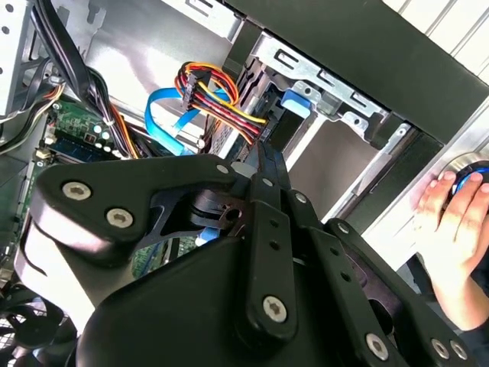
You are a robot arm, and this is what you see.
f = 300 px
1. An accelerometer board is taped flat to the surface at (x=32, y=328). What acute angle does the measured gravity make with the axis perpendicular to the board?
90 degrees
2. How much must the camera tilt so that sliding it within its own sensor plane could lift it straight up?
59 degrees
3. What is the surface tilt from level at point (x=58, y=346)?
71 degrees
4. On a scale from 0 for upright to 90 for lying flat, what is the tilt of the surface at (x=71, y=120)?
88 degrees
